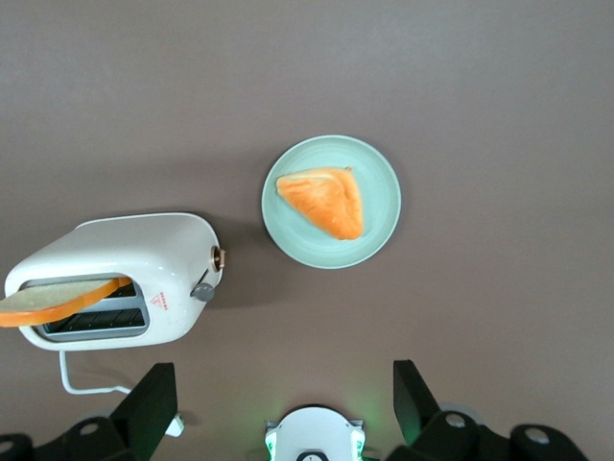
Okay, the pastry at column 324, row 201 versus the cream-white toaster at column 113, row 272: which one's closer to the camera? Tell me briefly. The cream-white toaster, it seems.
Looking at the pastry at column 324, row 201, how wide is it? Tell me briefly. 3.9 in wide.
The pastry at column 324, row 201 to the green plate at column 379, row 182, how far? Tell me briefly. roughly 3.5 in
